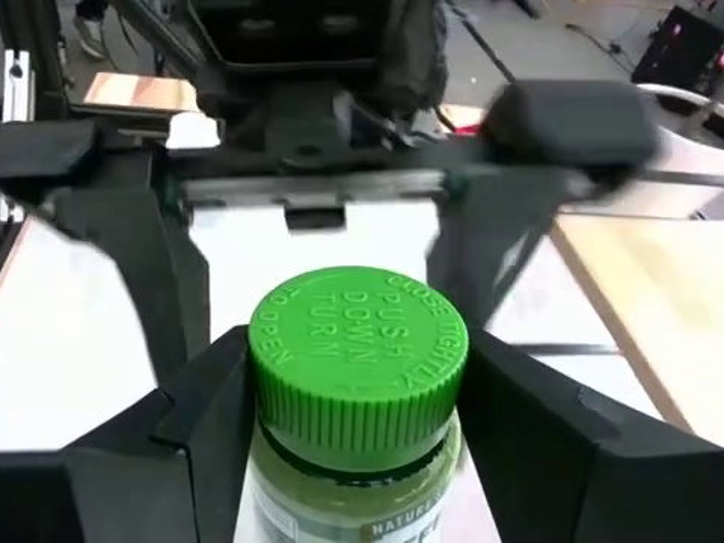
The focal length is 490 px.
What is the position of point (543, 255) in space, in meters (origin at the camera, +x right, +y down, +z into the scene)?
(0.190, -0.017, 0.532)

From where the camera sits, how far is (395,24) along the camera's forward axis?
0.13m

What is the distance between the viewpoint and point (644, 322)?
0.862ft

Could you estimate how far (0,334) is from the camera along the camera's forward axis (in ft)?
1.09

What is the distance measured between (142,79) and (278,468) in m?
0.65

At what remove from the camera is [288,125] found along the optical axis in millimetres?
135

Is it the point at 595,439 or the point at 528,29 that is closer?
the point at 595,439

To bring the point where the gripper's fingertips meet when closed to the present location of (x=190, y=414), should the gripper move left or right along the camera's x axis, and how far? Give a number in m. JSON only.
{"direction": "left", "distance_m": 0.025}

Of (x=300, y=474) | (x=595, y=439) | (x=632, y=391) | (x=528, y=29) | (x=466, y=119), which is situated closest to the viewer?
(x=595, y=439)

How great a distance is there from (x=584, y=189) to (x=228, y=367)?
11.3 cm

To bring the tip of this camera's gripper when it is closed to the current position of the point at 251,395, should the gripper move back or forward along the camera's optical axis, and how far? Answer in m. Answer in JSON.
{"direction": "back", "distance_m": 0.019}

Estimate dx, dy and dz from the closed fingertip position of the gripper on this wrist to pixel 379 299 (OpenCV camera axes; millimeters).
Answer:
(2, -12, -6)

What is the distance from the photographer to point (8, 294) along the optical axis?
1.175 ft

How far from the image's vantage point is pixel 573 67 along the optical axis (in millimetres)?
3303

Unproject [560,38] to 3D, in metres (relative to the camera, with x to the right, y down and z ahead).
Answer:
(1.441, -1.706, 3.682)

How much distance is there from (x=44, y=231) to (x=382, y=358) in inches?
16.98

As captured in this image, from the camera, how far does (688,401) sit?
9.08 inches

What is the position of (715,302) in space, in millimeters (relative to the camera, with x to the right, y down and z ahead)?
(193, 17, 283)

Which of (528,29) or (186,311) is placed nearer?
(186,311)

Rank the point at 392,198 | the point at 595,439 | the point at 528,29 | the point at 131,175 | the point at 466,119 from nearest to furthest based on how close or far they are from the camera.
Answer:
the point at 595,439
the point at 131,175
the point at 392,198
the point at 466,119
the point at 528,29

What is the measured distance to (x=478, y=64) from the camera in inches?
120.90

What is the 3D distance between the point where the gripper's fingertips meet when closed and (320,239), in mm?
376

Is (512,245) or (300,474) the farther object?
(512,245)

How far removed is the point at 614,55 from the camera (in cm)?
348.8

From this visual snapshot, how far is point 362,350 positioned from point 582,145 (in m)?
0.08

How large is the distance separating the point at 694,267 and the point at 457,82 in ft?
9.01

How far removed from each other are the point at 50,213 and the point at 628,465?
13.7cm
